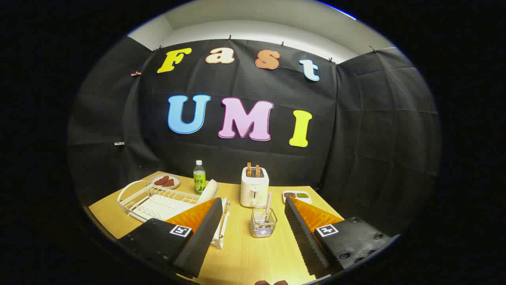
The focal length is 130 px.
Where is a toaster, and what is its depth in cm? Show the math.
Position in the image: (253, 184)
Endpoints: (240, 186), (268, 188)
Apparent span = √((268 - 240)² + (188 - 186)²) = 28 px
Actual span ≈ 11.4 cm
Distance = focal length · actual span / apparent span = 130 · 11.4 / 28 = 52.9 cm
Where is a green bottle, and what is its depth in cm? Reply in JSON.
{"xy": [199, 172], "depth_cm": 55.4}
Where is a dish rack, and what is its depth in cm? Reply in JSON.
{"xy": [157, 202], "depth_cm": 39.8}
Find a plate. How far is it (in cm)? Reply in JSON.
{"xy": [157, 177], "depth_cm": 61.3}
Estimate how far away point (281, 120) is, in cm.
87.6
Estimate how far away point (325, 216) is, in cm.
8.8
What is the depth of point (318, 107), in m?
0.913
